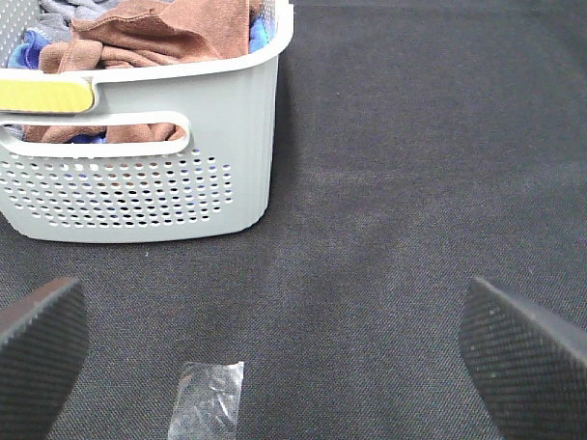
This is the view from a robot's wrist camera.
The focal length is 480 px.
Check whether the grey perforated basket at pixel (x=144, y=190) lies right of the TCP. Yes or no?
no

Check whether the rust-brown towel at pixel (x=153, y=30) lies right of the TCP. Yes or no?
no

Along the approach direction, how far is the rust-brown towel at pixel (x=153, y=30) past the fingertips? A rough figure will do. Reply in plain English.
I'd say 36cm.

Is the grey perforated basket at pixel (x=144, y=190) still farther away than 30cm along the line the tool tip is pointing? Yes or no?
no

In camera terms, does the TCP go up or down to point at the rust-brown towel at pixel (x=153, y=30)? Reply in plain English.
Up, in the camera frame.

